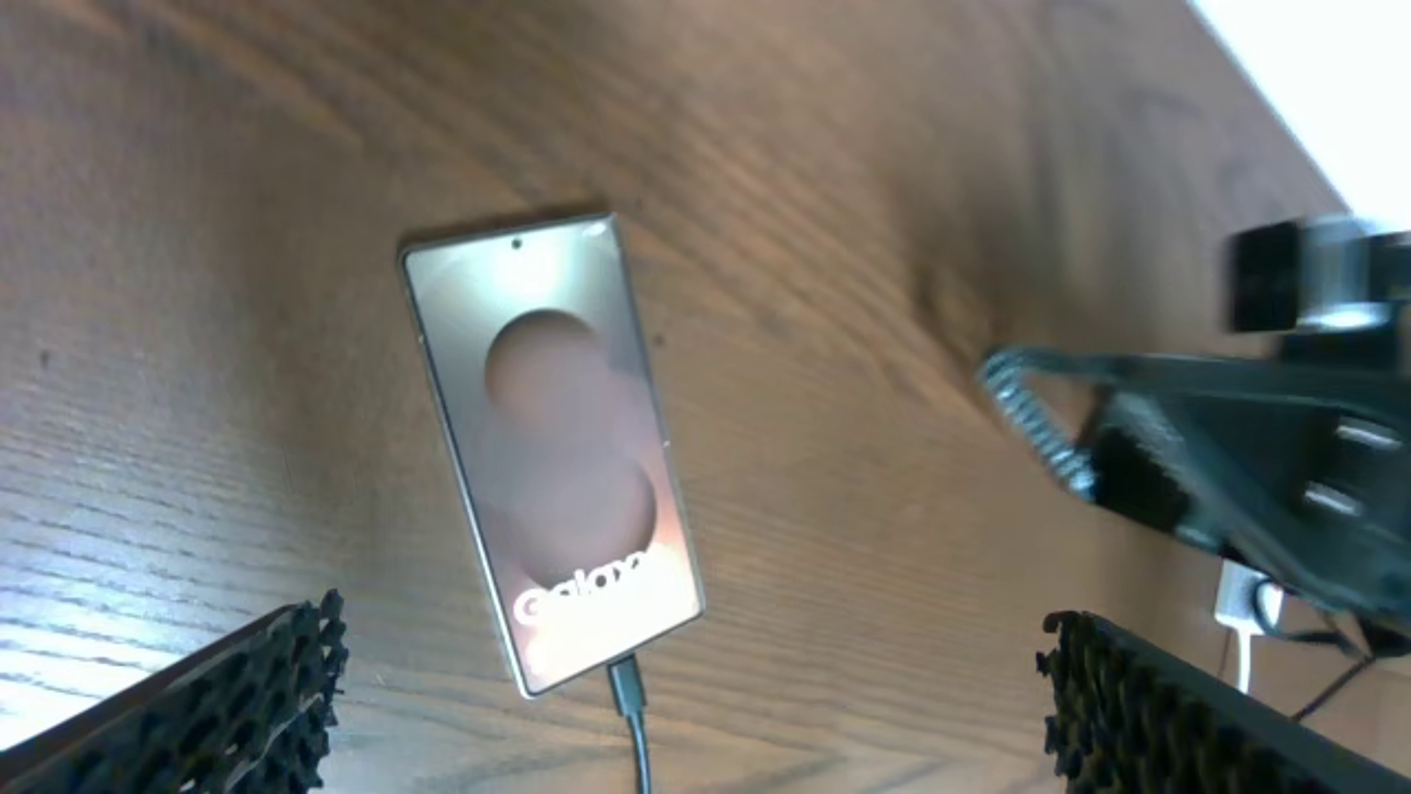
The overall length of the phone located at (x=521, y=290) works out to 6.3 inches.
The phone located at (x=521, y=290) has a depth from the camera of 9.6 inches.
